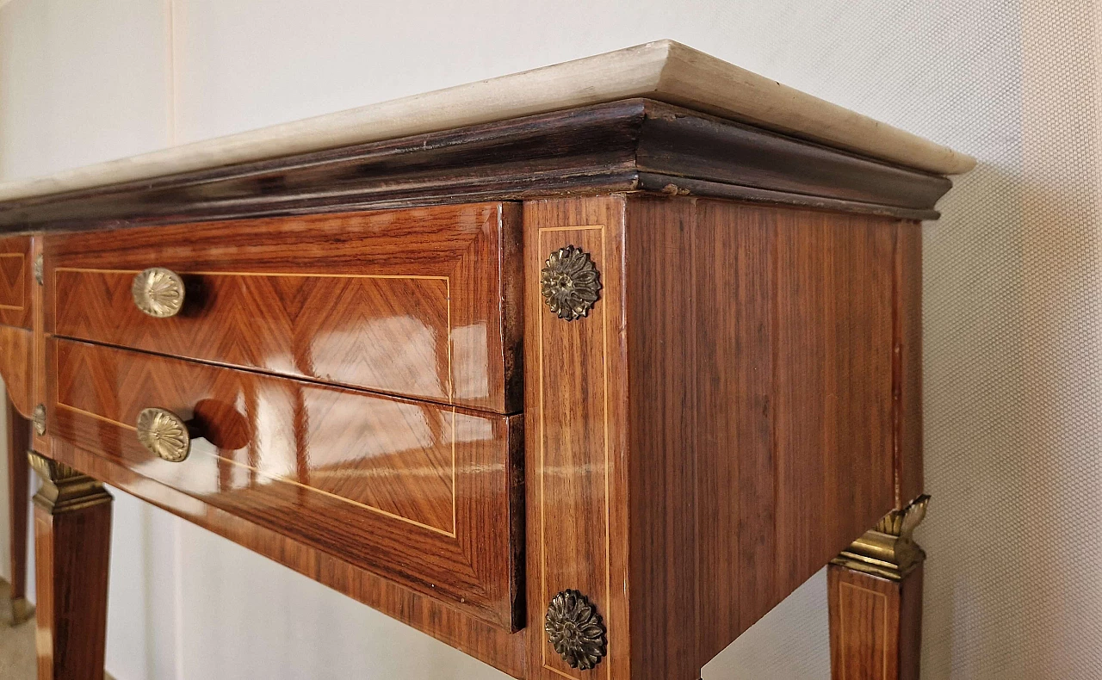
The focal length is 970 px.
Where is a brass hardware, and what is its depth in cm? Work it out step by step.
Position in the image: (888, 545)
Edges: (854, 570), (929, 502)
Size in the image = √((929 − 854)² + (570 − 502)²) = 101 px
Actual size ≈ 7.5 cm
Depth = focal length × actual size / size in the image = 970 × 7.5 / 101 = 72.0 cm
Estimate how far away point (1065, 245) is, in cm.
70.1
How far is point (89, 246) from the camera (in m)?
0.76
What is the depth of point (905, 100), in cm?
77.3
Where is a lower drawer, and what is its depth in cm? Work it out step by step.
Position in the image: (318, 465)
Edges: (50, 373), (519, 534)
Size in the image = √((519 − 50)² + (534 − 373)²) = 496 px
Actual size ≈ 28.6 cm
Depth = focal length × actual size / size in the image = 970 × 28.6 / 496 = 55.9 cm
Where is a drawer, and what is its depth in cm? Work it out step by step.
Position in the image: (315, 299)
Edges: (47, 279), (516, 312)
Size in the image = √((516 − 47)² + (312 − 279)²) = 470 px
Actual size ≈ 26.4 cm
Depth = focal length × actual size / size in the image = 970 × 26.4 / 470 = 54.5 cm
